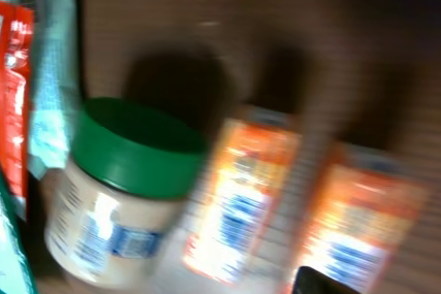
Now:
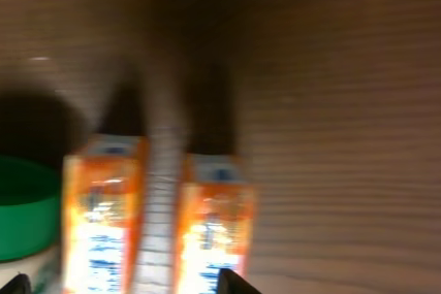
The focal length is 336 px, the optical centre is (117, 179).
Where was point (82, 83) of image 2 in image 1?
[245, 52]
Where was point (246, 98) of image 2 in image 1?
[428, 93]
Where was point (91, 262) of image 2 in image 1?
[226, 218]
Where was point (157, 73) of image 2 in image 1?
[328, 53]
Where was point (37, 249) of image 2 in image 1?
[173, 195]
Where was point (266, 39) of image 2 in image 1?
out of view
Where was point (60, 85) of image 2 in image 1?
[222, 51]
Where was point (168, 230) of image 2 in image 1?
[293, 212]
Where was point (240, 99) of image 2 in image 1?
[420, 93]
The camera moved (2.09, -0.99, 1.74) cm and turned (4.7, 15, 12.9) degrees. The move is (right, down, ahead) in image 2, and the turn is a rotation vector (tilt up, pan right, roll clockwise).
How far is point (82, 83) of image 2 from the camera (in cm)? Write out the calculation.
In image 1: (245, 52)
Lens distortion: small
Without the rotation = (245, 52) rotated by (-4.7, -15, -12.9) degrees = (124, 74)
Disparity in x = 124 - 82 = 42 px
Pixels from centre = 124 - 117 = 7 px
Depth = (focal length × move right - pixels from centre × move ahead) / disparity = (336 × 2.09 - 7 × 1.74) / 42 = (702.24 - 12.18) / 42 = 690.06 / 42 = 16.4 cm
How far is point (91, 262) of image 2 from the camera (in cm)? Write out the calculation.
In image 1: (226, 218)
Lens distortion: small
Without the rotation = (226, 218) rotated by (-4.7, -15, -12.9) degrees = (144, 229)
Disparity in x = 144 - 91 = 53 px
Pixels from centre = 144 - 117 = 27 px
Depth = (focal length × move right - pixels from centre × move ahead) / disparity = (336 × 2.09 - 27 × 1.74) / 53 = (702.24 - 46.98) / 53 = 655.26 / 53 = 12.4 cm
